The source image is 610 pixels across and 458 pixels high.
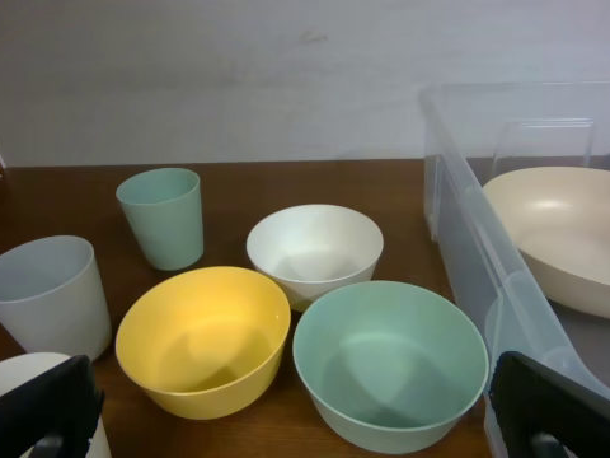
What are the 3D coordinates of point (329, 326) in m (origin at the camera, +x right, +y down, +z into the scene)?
(0.018, 0.071, 0.302)

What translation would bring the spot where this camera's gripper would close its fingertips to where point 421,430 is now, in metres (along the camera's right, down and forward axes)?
(0.060, 0.067, 0.112)

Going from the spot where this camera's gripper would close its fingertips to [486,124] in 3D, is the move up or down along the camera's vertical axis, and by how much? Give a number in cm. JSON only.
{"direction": "up", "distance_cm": 14.4}

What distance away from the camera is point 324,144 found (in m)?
0.62

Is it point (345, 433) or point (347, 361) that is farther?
point (347, 361)

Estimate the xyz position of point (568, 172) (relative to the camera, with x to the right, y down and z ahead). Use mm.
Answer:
(273, -58, 427)

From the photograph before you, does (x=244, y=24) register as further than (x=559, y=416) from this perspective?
Yes

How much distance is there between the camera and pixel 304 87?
573 millimetres

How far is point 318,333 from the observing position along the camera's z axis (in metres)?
0.29

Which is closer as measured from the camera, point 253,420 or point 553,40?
point 253,420

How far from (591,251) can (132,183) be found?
0.45 meters

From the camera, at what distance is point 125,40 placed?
1.821 feet

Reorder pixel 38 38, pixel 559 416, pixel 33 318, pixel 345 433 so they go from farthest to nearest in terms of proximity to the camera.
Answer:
pixel 38 38
pixel 33 318
pixel 345 433
pixel 559 416

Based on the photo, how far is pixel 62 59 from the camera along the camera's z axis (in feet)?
1.88

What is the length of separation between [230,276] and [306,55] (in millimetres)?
369

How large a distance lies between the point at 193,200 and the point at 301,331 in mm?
172

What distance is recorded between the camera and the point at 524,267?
0.660ft

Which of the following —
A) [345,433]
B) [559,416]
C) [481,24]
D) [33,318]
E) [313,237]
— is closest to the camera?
[559,416]

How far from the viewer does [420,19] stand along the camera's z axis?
0.52m

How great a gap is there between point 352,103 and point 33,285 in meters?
0.44

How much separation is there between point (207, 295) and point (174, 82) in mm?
393

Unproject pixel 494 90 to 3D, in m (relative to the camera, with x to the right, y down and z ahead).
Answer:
(0.191, -0.139, 0.416)

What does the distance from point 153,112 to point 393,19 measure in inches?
14.15

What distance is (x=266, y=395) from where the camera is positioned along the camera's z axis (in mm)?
287

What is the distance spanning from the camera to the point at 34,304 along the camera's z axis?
0.857 feet

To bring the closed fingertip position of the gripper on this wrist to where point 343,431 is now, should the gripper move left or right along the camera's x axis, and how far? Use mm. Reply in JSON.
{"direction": "right", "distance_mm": 23}

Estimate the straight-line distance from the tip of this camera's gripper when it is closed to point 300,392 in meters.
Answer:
0.21
